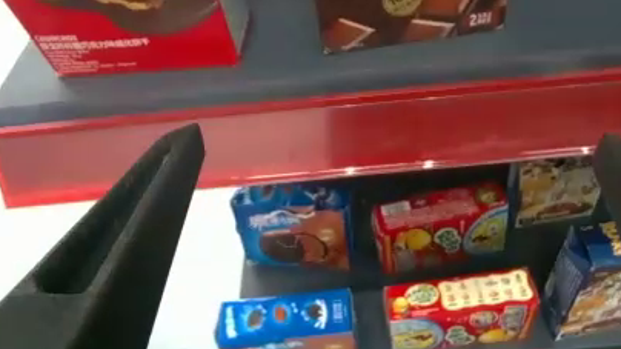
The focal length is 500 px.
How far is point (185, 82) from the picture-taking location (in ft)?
0.762

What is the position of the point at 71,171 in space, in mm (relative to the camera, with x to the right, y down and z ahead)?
(-108, -1, 238)

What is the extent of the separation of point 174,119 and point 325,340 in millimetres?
293

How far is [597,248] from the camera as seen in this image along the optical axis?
0.384m

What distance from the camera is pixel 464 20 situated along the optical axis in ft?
0.736

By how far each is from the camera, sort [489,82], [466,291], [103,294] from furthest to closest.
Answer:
[466,291], [489,82], [103,294]

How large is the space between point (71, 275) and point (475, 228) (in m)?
0.484

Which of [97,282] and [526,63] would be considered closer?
[97,282]

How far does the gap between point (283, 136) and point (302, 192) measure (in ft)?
0.977

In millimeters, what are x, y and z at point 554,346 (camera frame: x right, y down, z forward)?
(236, 167, 464)

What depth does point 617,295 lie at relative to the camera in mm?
418

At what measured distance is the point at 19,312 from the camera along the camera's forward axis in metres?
0.079

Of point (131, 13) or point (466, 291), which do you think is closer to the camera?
point (131, 13)

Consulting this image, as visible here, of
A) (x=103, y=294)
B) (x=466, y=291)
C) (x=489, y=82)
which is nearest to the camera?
(x=103, y=294)

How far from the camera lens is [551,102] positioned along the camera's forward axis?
21.1 cm

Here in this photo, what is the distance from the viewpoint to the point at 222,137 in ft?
0.740

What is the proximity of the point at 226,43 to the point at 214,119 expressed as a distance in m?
0.036

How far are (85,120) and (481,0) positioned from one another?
18.3 cm

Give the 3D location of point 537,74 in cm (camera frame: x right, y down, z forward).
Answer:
(10.2, -4.5, 21.6)

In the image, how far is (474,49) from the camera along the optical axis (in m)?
0.223

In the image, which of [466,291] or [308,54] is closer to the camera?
[308,54]

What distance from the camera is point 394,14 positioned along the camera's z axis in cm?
22.0

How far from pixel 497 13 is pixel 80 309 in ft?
0.690
